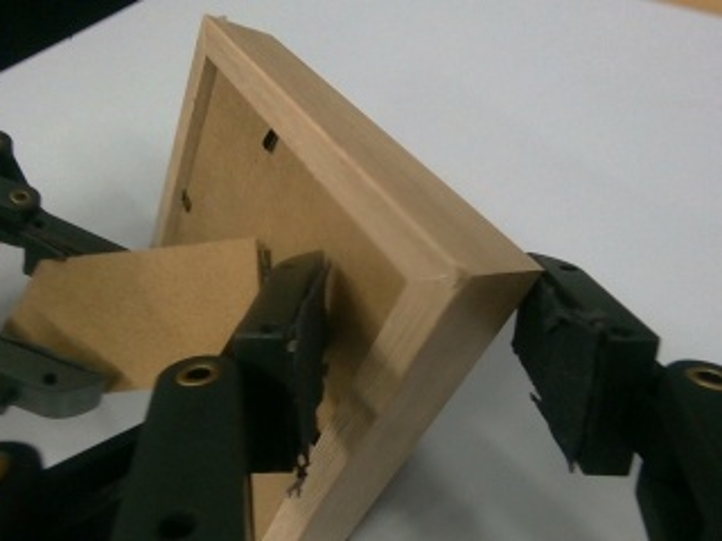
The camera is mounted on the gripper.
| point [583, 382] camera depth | 7.4 centimetres |
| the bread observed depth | No bread in this image |
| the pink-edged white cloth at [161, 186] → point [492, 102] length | Can't see any pink-edged white cloth |
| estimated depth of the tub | Not visible |
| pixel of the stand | [145, 305] |
